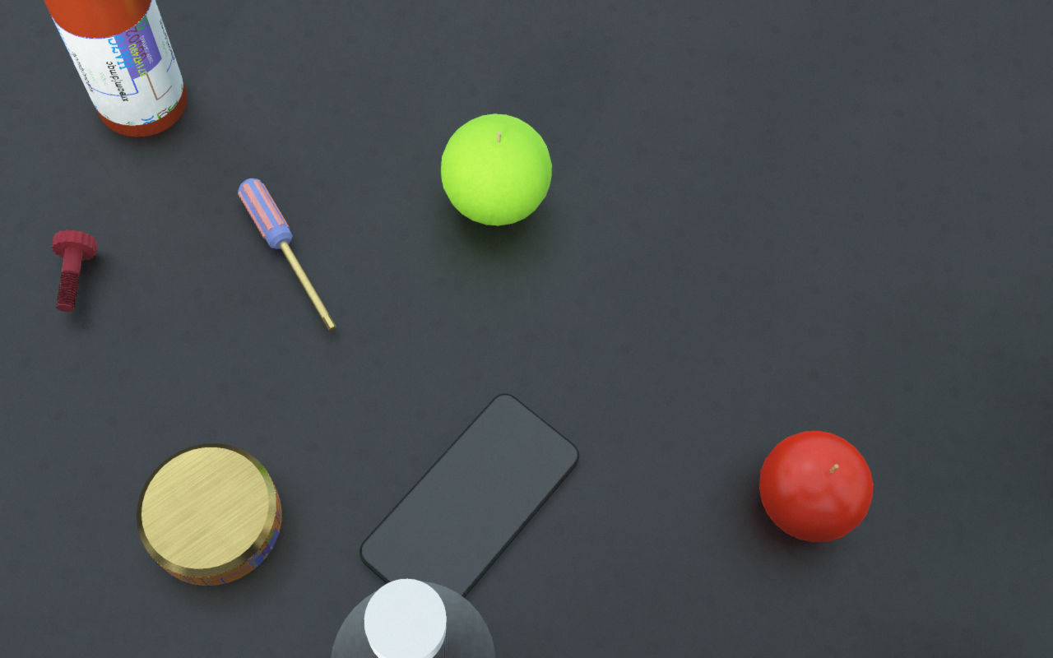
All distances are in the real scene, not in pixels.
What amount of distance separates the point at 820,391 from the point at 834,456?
3.80 inches

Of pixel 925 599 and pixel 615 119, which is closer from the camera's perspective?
pixel 925 599

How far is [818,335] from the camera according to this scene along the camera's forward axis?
0.806 metres

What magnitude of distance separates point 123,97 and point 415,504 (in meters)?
0.357

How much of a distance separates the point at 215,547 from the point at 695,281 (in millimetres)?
381

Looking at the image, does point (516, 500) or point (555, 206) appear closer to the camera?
point (516, 500)

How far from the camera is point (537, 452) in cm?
74.7

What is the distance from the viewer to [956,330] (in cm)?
81.5

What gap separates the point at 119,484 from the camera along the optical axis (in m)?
0.727

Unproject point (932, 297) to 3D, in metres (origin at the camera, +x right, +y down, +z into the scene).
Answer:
(0.300, -0.023, 0.825)

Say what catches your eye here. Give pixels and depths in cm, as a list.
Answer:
- screwdriver (277, 234): 79.0 cm
- bolt (72, 257): 77.1 cm

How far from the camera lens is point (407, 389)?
76.8 centimetres

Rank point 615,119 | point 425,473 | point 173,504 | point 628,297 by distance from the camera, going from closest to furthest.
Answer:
point 173,504 → point 425,473 → point 628,297 → point 615,119

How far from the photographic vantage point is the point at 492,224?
80.0 centimetres

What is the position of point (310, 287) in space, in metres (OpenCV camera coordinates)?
(-0.151, -0.029, 0.781)

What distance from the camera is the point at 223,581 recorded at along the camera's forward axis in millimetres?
696

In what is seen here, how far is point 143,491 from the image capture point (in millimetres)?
693

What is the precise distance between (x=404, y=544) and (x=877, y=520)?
31.7 centimetres
